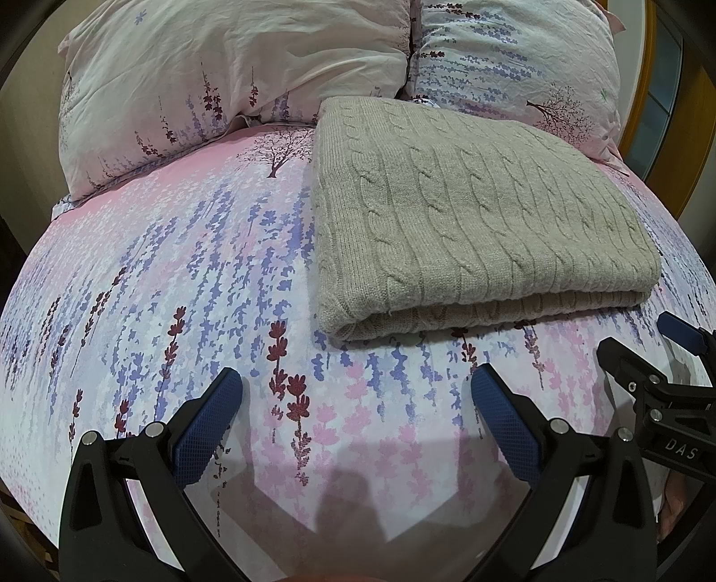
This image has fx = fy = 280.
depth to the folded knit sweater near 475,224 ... 114 millimetres
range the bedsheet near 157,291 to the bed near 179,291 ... 20 millimetres
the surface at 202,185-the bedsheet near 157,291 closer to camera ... the bedsheet near 157,291
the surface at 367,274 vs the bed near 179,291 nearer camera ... the surface at 367,274
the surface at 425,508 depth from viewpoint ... 75 millimetres
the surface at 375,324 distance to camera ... 112 millimetres
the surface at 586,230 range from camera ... 125 millimetres
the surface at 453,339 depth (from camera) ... 123 millimetres
